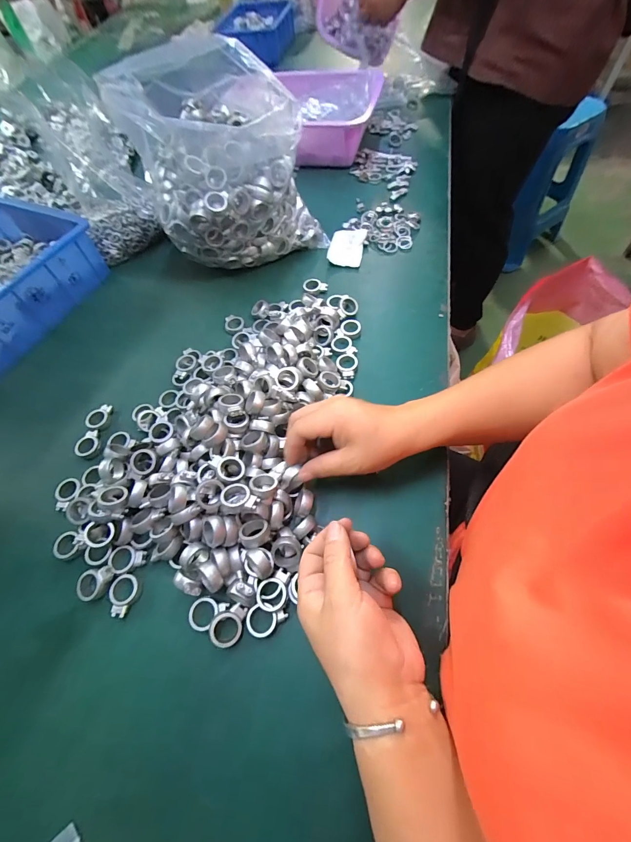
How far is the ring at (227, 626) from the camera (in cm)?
29.0
